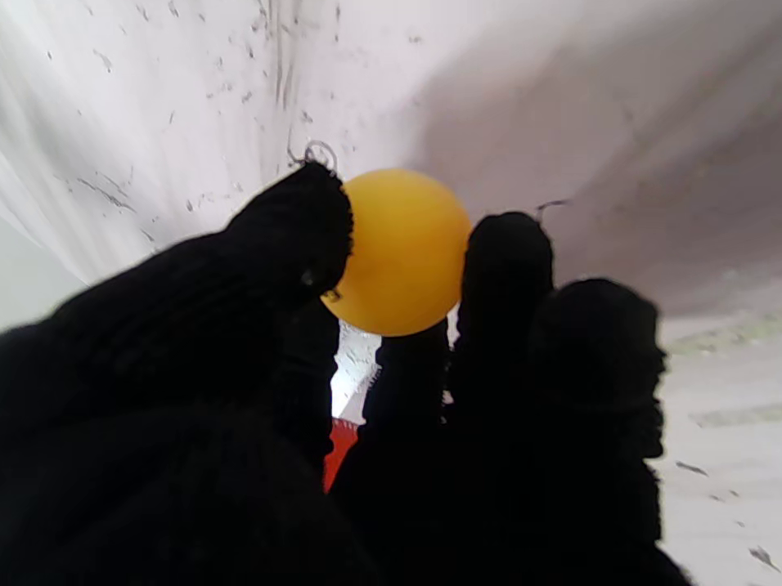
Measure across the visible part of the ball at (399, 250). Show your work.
Actual size ~ 4.3 cm
Edge pixels: (384, 335), (414, 172)
Size in the image = sqrt((414 - 384)**2 + (335 - 172)**2) = 166 px
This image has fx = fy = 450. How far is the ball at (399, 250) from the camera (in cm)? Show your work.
Depth = focal length * actual size / size in the image = 450 * 4.3 / 166 = 11.7 cm
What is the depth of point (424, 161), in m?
0.148
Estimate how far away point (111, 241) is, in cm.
44.3
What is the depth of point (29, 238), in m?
0.707
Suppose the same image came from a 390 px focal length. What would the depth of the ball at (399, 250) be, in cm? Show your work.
Depth = focal length * actual size / size in the image = 390 * 4.3 / 166 = 10.1 cm
